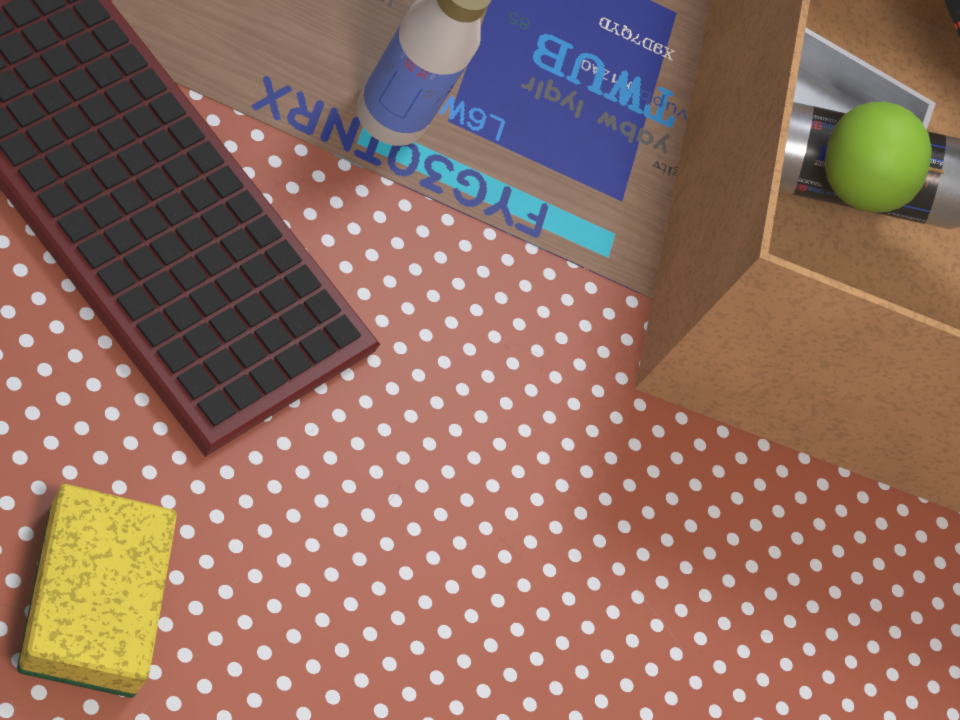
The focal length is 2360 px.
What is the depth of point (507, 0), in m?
1.547
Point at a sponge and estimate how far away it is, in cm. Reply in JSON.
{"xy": [97, 591], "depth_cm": 122.9}
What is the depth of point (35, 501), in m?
1.273
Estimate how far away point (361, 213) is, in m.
1.432
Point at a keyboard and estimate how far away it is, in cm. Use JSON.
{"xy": [161, 224], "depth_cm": 135.8}
